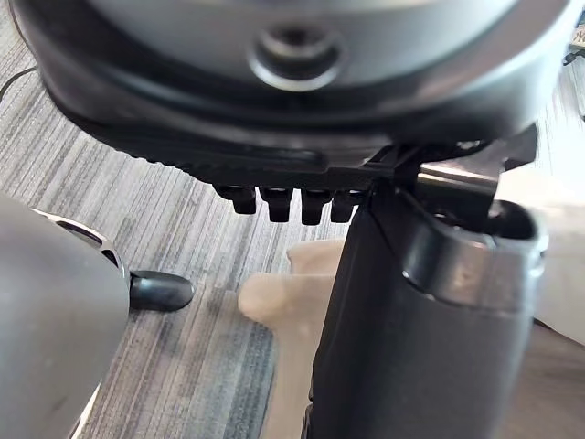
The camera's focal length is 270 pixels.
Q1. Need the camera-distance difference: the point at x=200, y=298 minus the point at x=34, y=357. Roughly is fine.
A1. ~483 mm

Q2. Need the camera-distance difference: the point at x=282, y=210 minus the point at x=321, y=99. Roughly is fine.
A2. ~91 mm

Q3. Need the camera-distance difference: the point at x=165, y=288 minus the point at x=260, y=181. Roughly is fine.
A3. ~414 mm

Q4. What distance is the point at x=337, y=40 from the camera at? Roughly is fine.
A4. ~41 mm

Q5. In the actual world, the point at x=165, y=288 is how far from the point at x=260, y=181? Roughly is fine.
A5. ~490 mm

